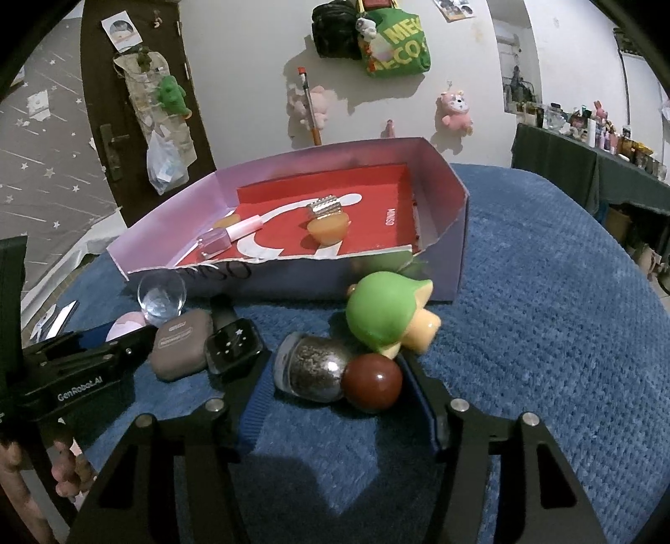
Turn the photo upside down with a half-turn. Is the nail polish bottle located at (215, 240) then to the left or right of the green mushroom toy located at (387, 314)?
Right.
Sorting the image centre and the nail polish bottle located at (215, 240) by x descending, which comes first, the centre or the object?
The centre.
